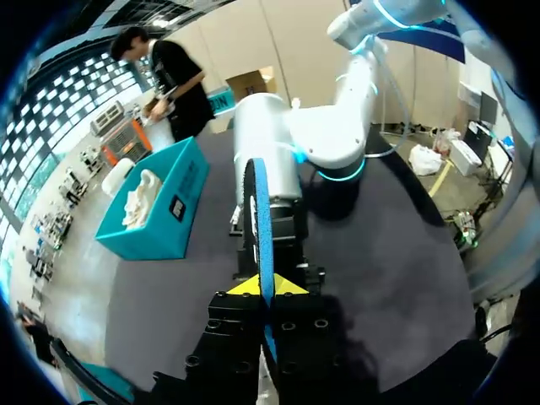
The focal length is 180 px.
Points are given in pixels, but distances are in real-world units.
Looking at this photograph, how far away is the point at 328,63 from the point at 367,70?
1591 millimetres

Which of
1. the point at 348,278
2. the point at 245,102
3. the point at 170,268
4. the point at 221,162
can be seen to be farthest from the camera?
the point at 221,162

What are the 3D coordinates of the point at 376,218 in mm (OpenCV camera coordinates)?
(233, 26, 334)

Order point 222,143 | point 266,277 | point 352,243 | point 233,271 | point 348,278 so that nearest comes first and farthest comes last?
point 266,277 → point 348,278 → point 352,243 → point 233,271 → point 222,143

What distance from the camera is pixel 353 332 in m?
0.214

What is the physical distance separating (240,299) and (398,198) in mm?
425

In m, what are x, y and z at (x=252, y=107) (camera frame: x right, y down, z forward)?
(-0.025, -0.154, 0.247)

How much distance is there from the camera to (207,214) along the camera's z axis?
47.3 centimetres

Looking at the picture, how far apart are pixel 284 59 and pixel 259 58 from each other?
26.5 cm

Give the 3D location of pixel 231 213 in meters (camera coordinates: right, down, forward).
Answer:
(-0.095, 0.016, 0.452)

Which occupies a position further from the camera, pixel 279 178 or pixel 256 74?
pixel 256 74

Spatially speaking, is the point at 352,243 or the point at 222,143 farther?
the point at 222,143

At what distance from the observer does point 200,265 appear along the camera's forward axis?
37.4 cm

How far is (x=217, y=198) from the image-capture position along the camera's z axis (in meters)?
0.503

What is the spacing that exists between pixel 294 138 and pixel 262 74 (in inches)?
56.88

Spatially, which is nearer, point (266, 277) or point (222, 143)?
point (266, 277)

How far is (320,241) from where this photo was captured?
1.119ft

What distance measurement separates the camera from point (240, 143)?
0.815 ft

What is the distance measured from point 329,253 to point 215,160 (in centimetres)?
53.0

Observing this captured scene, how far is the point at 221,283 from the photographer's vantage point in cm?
33.3

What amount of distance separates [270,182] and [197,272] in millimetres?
280

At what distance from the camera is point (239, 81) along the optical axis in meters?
1.057

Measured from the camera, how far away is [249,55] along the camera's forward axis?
1363 millimetres
